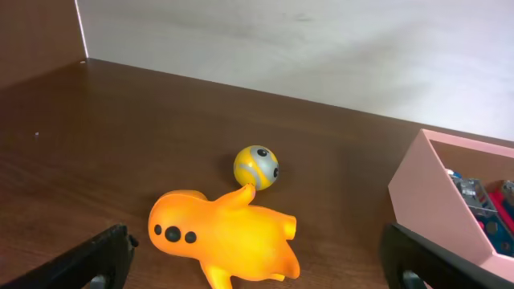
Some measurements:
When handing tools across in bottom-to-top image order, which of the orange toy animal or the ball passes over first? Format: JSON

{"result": "the orange toy animal"}

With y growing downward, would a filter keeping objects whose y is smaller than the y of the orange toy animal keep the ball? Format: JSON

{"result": "yes"}

